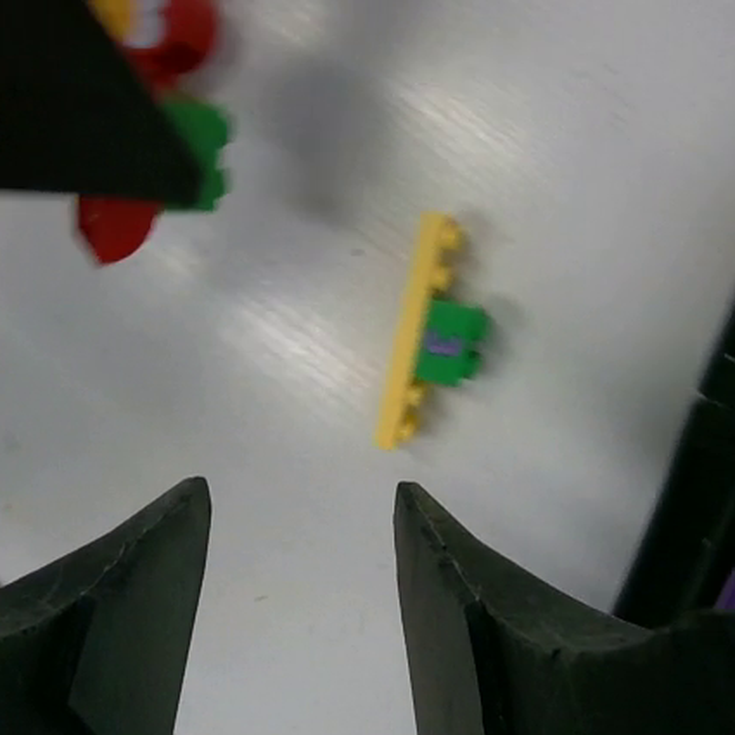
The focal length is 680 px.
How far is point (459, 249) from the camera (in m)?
0.286
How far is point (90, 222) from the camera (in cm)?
20.3
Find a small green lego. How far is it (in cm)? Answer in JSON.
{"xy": [452, 339], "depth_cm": 26.8}
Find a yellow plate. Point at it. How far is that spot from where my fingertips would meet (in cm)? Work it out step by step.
Where the fingertips would meet: pixel (299, 495), depth ≈ 14.9 cm
Yellow plate: pixel (417, 331), depth ≈ 26.8 cm
Ahead = object depth - fingertip depth = 26.8 - 14.9 = 11.9 cm
Right of the fingertips ≈ 4.2 cm
Down from the fingertips ≈ -5.0 cm
Total distance = sqrt(ahead^2 + right^2 + down^2) = sqrt(11.9^2 + 4.2^2 + (-5.0)^2) = 13.6 cm
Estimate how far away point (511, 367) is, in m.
0.289
